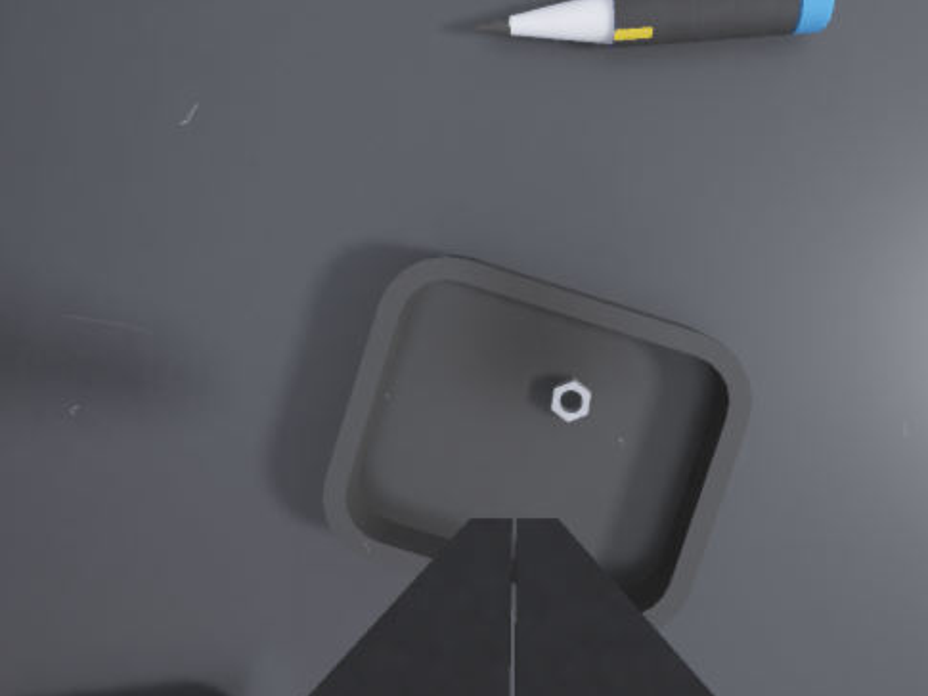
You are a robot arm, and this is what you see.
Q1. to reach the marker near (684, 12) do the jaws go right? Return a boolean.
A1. True

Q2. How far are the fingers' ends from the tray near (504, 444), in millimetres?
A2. Looks like 71 millimetres.

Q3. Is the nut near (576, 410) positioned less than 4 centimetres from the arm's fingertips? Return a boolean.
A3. False

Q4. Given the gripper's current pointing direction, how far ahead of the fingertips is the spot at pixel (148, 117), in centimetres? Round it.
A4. 8 centimetres from the fingertips.

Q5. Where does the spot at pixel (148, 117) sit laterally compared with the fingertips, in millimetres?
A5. Probably 99 millimetres left.

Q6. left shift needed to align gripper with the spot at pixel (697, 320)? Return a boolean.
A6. False

